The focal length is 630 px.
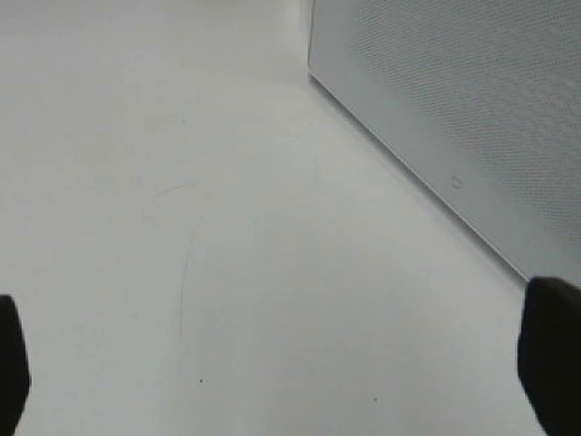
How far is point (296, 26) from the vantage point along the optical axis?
60.5 cm

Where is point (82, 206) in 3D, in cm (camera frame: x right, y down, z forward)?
(-15.3, -0.8, 45.7)

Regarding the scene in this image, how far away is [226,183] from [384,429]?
8.23 inches

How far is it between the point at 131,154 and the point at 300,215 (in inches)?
5.71

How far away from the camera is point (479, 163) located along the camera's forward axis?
41.2cm

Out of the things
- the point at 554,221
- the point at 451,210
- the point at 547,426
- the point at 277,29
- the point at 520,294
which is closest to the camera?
the point at 547,426

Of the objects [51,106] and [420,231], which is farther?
[51,106]

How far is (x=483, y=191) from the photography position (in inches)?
16.63

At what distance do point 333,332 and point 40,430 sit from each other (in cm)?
17.9

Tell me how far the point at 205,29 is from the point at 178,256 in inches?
10.42

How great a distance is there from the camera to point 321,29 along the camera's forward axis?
1.663 feet

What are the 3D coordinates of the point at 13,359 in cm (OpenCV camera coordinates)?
(-5.1, 2.6, 11.6)

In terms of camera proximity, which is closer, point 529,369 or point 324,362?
point 529,369

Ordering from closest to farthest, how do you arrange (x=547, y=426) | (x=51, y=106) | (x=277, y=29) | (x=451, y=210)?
(x=547, y=426)
(x=451, y=210)
(x=51, y=106)
(x=277, y=29)

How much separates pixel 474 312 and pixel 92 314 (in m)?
0.245

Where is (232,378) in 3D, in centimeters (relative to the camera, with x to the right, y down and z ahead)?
(-3.5, 9.5, 37.8)

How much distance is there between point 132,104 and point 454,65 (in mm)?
272

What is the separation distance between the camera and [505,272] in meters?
0.433

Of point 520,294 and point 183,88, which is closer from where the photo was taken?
point 520,294

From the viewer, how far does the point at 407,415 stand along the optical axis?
36.9cm

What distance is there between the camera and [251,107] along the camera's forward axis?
1.738 ft

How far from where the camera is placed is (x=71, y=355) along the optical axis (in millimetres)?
385

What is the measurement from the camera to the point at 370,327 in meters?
0.403
